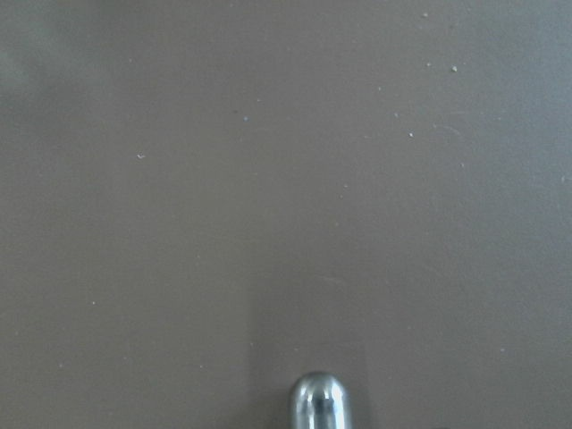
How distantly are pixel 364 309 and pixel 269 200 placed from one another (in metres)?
0.064

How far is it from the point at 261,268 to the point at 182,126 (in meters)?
0.076

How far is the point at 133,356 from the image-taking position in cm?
17.7

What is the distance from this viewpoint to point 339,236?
7.40 inches

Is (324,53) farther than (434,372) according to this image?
Yes

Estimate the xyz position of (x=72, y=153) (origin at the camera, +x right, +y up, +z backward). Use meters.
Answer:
(-0.099, 0.029, -0.192)

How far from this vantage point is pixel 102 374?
175 millimetres

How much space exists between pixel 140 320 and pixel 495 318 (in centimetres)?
15.5

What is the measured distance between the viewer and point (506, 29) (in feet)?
0.685

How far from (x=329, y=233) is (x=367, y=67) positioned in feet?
0.277

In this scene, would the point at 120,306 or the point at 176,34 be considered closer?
the point at 120,306

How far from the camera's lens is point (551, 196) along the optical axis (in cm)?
19.3

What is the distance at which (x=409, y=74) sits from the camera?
0.203 metres

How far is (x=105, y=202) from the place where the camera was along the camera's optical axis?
0.188 metres

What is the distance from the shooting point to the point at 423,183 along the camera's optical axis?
7.60 inches

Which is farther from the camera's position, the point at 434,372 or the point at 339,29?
the point at 339,29

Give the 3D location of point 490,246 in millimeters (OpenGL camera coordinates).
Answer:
(92, -13, -188)

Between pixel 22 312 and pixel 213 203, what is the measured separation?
0.094m

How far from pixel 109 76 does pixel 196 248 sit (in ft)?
0.308

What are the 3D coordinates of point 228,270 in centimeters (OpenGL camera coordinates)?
(-2.6, -2.4, -18.4)

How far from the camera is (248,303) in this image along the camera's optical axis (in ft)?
0.596
